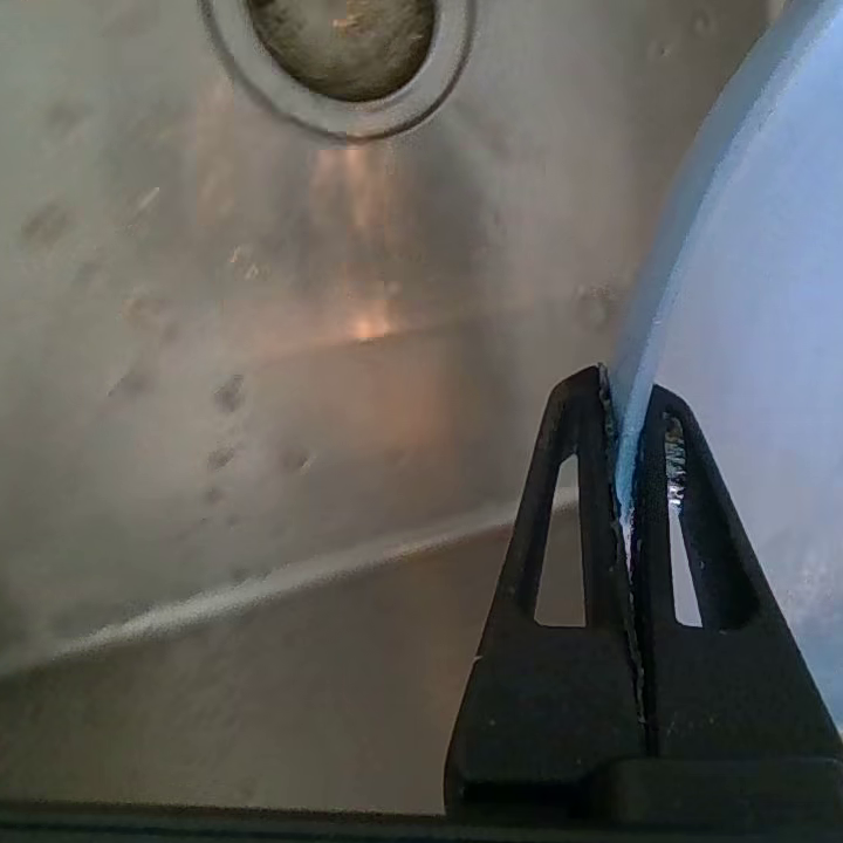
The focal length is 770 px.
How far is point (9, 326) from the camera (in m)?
0.324
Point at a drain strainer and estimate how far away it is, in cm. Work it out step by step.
Position in the image: (349, 62)
Endpoints: (232, 69), (459, 69)
Size in the image = 459 - 232 = 227 px
True size ≈ 10.4 cm
Distance from the camera = focal length · true size / size in the image = 770 · 10.4 / 227 = 35.3 cm
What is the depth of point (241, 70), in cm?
33.6
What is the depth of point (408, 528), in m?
0.412
